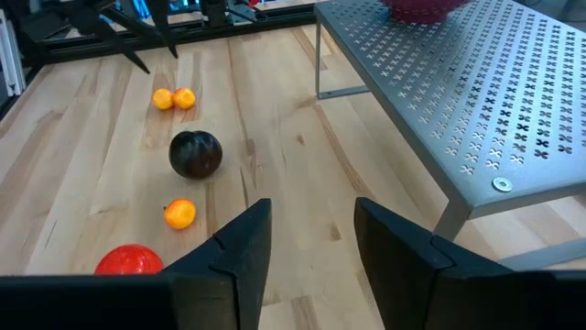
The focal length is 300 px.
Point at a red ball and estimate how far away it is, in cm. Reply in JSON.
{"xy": [131, 259], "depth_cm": 24.8}
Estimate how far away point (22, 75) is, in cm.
55.6
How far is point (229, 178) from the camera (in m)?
0.363
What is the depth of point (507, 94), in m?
0.220
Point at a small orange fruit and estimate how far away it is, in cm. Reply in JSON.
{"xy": [179, 211], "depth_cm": 30.2}
